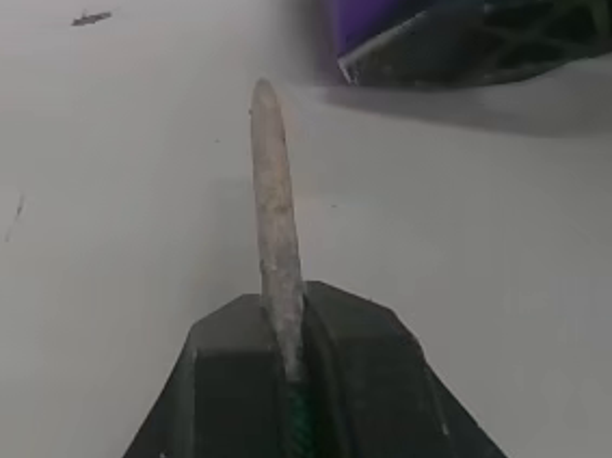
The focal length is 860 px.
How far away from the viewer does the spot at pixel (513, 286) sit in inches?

About 5.1in

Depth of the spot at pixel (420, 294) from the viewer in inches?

About 5.0in

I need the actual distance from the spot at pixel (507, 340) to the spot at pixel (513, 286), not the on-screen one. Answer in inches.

About 0.4in

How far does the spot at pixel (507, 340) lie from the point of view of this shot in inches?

About 4.9in

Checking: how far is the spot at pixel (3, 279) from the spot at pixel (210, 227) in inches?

About 1.3in

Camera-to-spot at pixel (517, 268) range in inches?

About 5.2in

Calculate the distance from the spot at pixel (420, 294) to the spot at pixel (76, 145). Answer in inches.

About 2.4in

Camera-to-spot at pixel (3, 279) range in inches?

About 4.8in

